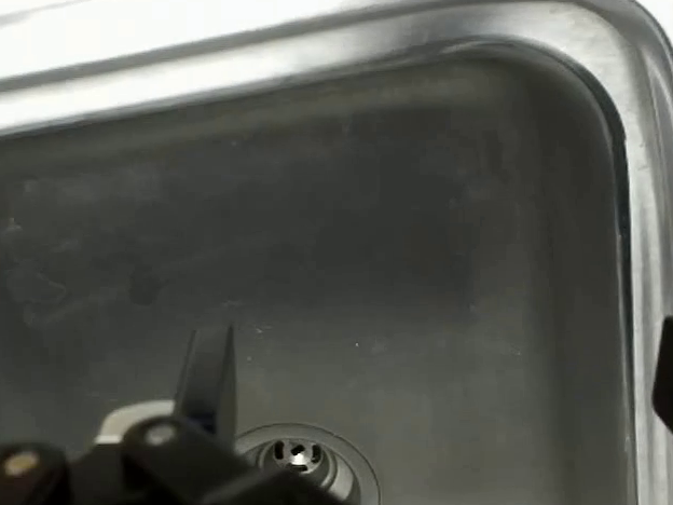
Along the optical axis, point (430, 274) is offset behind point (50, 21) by 17.7 cm.
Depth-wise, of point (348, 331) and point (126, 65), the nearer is point (126, 65).
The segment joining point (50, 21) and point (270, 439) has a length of 30.7 cm.
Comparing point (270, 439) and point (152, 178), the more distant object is point (270, 439).
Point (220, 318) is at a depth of 46.2 cm.
